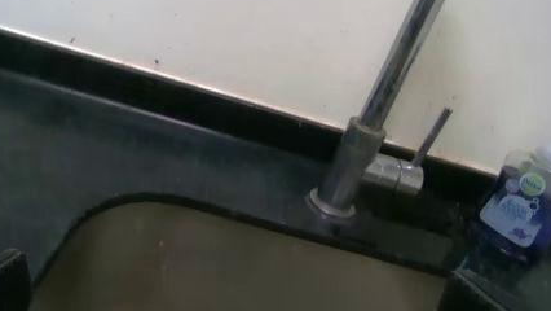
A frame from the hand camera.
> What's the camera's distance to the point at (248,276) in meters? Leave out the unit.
0.430
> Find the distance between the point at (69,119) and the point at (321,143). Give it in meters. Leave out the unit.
0.297
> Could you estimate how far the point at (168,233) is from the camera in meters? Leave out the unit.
0.398
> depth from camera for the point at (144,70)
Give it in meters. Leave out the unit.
0.495
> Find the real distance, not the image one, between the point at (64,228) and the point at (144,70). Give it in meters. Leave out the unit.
0.244
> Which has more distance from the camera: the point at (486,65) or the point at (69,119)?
point at (486,65)
